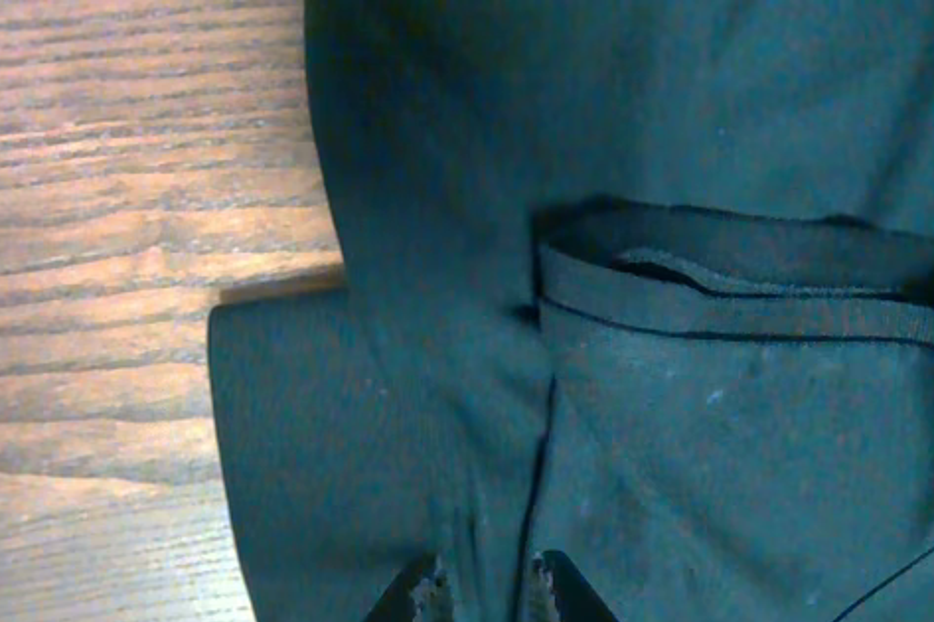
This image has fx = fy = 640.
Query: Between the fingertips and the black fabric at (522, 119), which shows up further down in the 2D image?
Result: In the 2D image, the fingertips appear further down.
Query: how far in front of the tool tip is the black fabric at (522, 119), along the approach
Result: Close to 12.9 cm.
